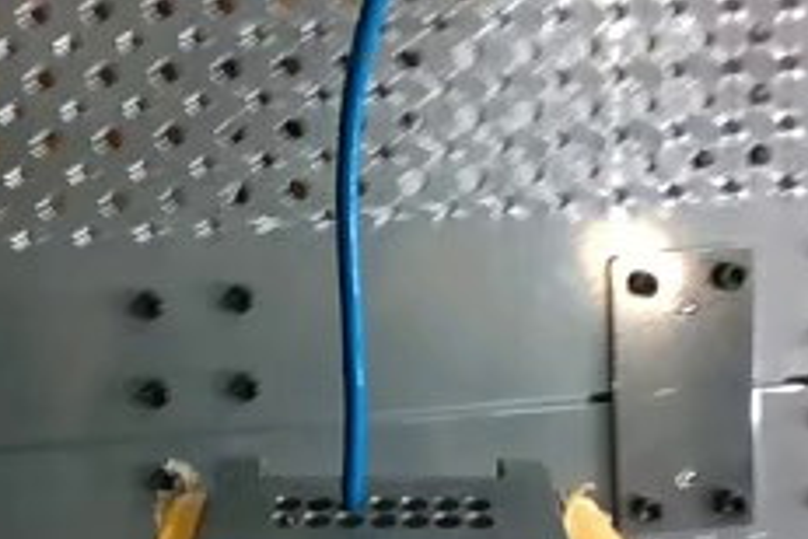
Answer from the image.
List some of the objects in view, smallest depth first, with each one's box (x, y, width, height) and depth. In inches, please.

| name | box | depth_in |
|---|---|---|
| black screw | [129, 290, 35, 32] | 13.9 |
| black screw | [220, 284, 35, 31] | 14.0 |
| black screw | [133, 378, 38, 32] | 14.1 |
| black screw | [224, 371, 38, 31] | 14.2 |
| black screw | [710, 262, 39, 28] | 14.2 |
| black screw | [714, 486, 35, 32] | 14.7 |

